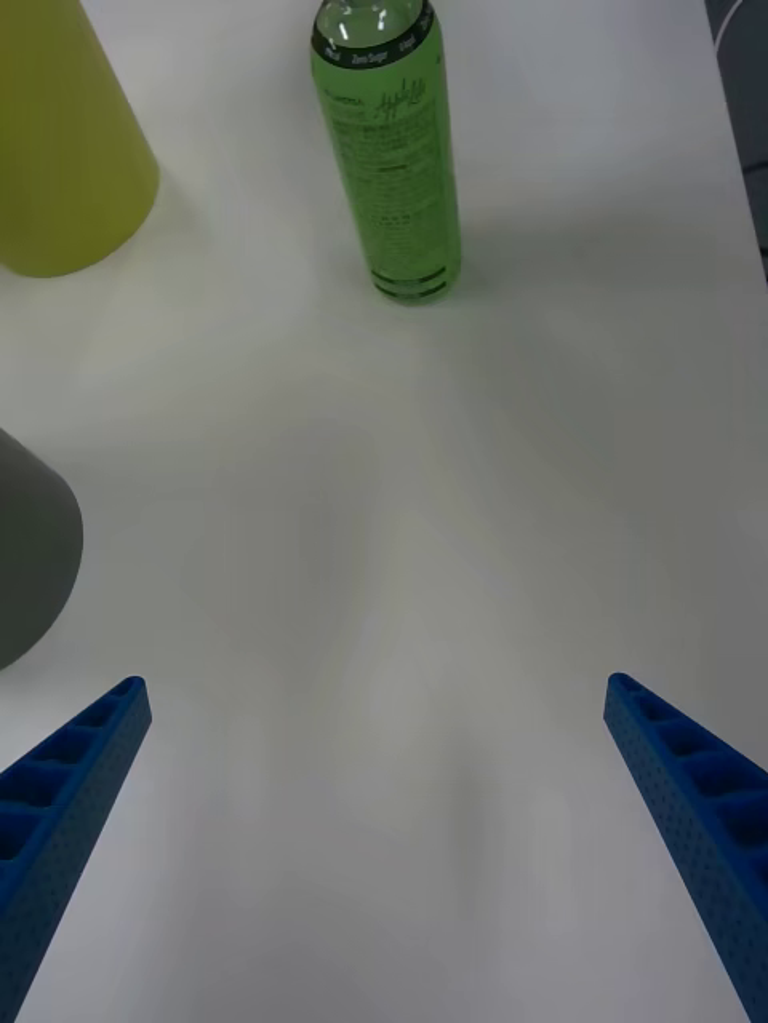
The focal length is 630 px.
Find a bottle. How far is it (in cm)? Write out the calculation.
Location: (391, 152)
Opposite edges: (334, 155), (451, 144)
Span in the image = √((451 − 334)² + (155 − 144)²) = 118 px
Real span ≈ 6.0 cm
Distance = focal length × real span ÷ span in the image = 630 × 6.0 ÷ 118 = 32.0 cm
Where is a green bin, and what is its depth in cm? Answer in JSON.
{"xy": [64, 146], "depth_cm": 41.6}
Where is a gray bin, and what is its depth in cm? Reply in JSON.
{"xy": [31, 552], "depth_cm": 35.7}
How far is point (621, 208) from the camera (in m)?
0.412
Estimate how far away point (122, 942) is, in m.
0.315
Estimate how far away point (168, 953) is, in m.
0.308
